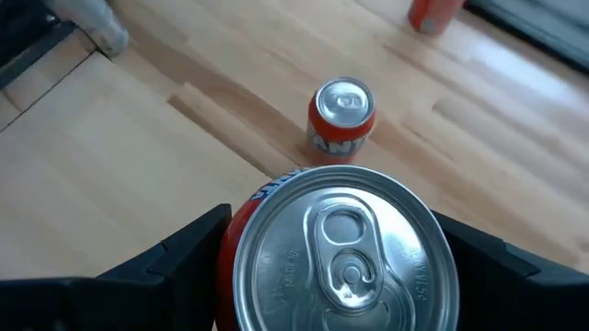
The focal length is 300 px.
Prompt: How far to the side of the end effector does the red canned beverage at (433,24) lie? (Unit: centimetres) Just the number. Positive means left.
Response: -18.1

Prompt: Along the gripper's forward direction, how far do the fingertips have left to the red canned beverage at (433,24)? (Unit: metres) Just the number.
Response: 0.378

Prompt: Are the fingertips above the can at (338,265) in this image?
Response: yes

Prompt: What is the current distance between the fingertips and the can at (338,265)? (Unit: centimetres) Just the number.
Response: 4.2

